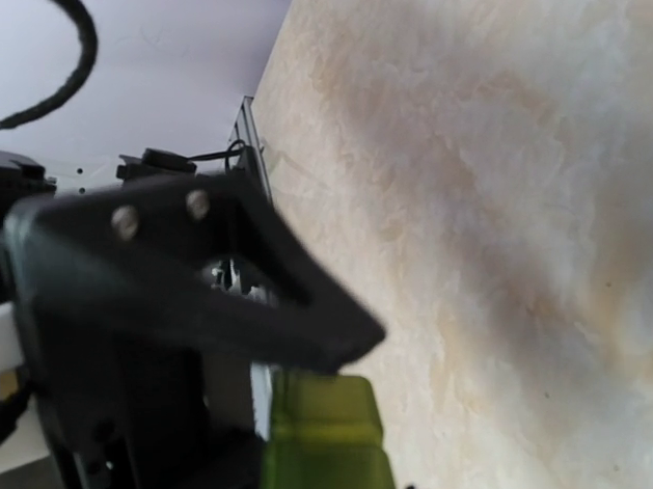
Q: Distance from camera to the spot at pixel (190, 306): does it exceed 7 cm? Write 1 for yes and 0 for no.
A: 1
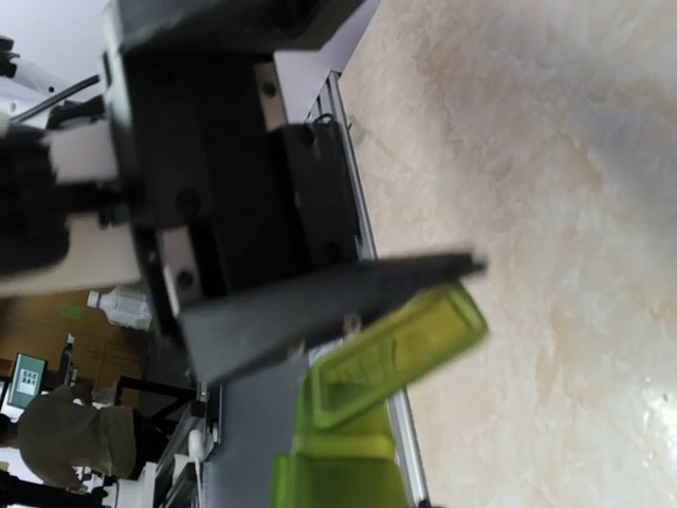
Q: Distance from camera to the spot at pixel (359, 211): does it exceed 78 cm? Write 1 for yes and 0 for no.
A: 0
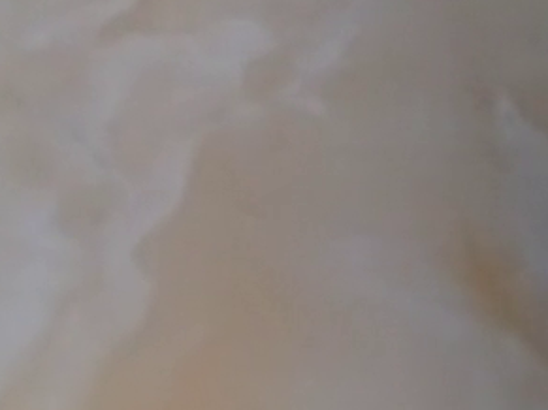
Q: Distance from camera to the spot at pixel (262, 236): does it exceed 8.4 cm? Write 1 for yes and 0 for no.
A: 1
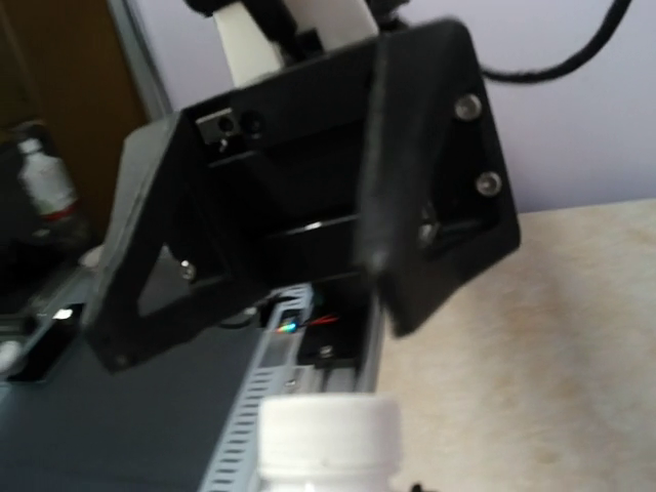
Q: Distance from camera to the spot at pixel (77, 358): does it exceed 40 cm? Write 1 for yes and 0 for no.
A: 1
